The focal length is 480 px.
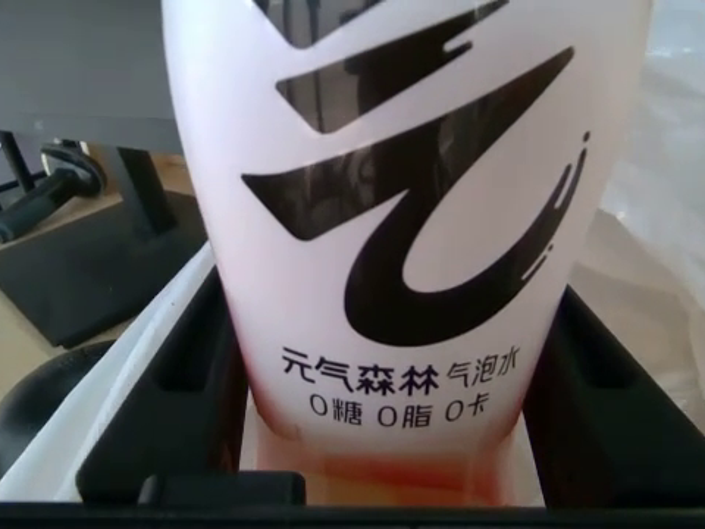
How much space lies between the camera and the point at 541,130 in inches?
2.20

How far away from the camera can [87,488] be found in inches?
2.51

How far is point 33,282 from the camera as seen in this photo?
1.152ft

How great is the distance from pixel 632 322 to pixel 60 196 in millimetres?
552

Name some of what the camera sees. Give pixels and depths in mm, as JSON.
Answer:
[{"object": "bottle", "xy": [406, 221], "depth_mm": 59}]

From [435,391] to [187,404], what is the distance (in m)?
0.039

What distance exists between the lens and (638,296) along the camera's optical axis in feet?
0.540

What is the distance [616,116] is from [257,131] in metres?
0.045

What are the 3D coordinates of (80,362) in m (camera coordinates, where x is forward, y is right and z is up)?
(0.216, -0.123, -0.044)

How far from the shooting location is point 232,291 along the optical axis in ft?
0.254

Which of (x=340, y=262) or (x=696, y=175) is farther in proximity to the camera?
(x=696, y=175)

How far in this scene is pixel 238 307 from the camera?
0.259 feet

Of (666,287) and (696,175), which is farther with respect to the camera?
(666,287)

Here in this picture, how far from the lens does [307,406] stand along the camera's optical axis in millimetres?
80

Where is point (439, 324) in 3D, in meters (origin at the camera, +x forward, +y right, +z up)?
(0.068, 0.012, -0.008)

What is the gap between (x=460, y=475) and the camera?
0.088 metres

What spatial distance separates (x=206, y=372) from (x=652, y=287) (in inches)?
5.69

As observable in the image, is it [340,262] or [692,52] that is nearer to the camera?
[340,262]
